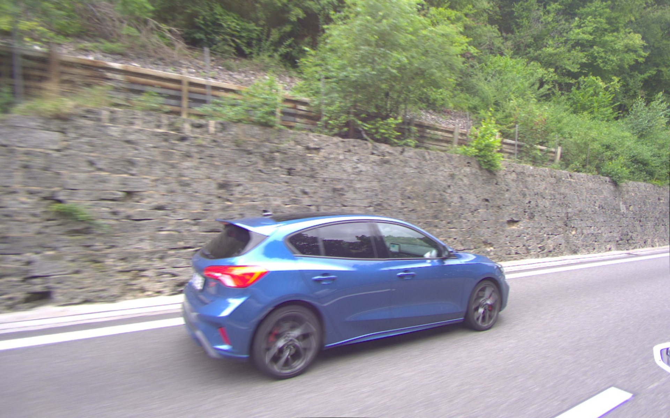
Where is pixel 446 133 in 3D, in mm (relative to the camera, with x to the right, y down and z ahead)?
(3524, -2448, 11148)

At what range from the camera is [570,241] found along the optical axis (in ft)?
40.5

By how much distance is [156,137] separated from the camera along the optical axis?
6025 mm

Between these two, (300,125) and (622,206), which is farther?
(622,206)

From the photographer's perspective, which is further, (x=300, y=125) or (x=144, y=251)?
(x=300, y=125)

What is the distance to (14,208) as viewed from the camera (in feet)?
16.0

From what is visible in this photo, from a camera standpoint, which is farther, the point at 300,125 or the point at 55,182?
the point at 300,125

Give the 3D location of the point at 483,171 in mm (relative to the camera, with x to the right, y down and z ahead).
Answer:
(4465, -1177, 10545)

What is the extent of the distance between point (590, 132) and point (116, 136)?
19.4m

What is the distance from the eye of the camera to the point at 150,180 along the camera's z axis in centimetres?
581

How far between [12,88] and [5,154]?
5.01 feet

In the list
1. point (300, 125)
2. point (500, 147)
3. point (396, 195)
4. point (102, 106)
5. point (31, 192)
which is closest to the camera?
point (31, 192)

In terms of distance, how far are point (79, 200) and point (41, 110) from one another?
1465mm

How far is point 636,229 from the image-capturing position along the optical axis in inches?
619

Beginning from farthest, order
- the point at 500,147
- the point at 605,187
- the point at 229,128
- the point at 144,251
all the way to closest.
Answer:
1. the point at 605,187
2. the point at 500,147
3. the point at 229,128
4. the point at 144,251

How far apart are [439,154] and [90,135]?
26.3ft

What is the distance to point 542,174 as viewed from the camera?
40.8 feet

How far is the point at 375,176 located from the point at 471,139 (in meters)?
4.76

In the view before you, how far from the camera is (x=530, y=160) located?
13594 millimetres

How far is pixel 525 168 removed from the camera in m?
11.9

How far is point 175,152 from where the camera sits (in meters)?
6.15

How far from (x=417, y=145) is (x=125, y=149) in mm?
7052

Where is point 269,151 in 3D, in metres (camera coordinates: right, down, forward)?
(-1.41, -1.19, 7.05)
